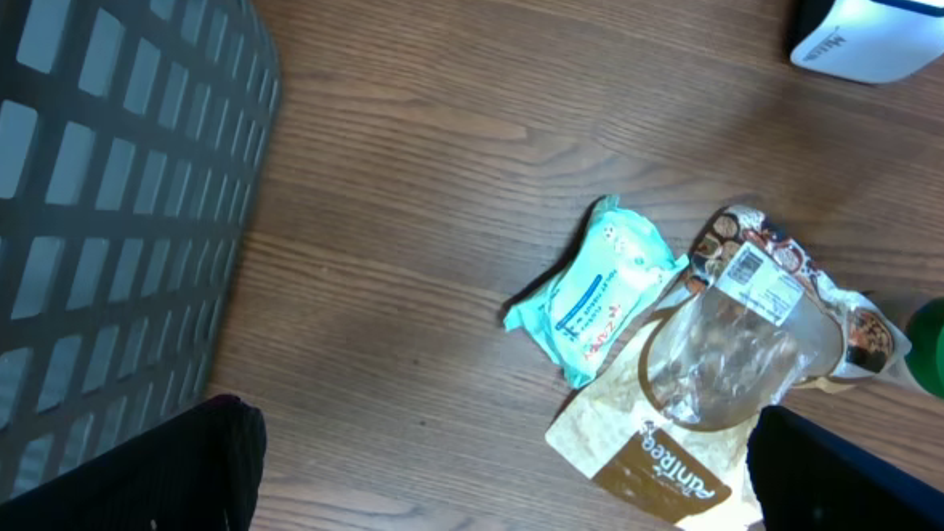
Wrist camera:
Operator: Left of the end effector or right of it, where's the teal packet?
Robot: right
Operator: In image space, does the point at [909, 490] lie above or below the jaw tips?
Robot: below
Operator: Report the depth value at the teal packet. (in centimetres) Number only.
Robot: 35.4
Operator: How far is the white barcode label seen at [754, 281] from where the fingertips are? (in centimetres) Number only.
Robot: 31.5
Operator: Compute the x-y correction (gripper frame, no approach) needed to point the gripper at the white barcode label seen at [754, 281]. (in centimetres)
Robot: right by 17.3; down by 10.8
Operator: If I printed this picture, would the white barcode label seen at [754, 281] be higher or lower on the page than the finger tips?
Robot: higher
